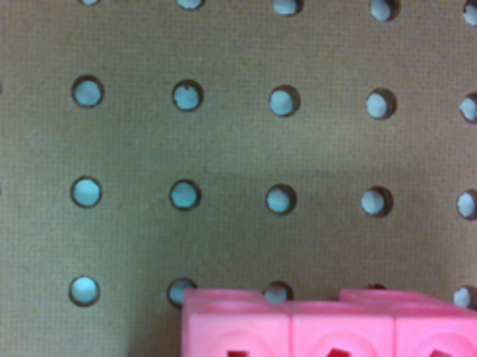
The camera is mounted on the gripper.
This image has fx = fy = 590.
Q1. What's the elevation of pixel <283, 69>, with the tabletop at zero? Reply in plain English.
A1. Its height is 0.0 centimeters.

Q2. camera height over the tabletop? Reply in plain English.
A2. The camera is at 15.3 centimeters.

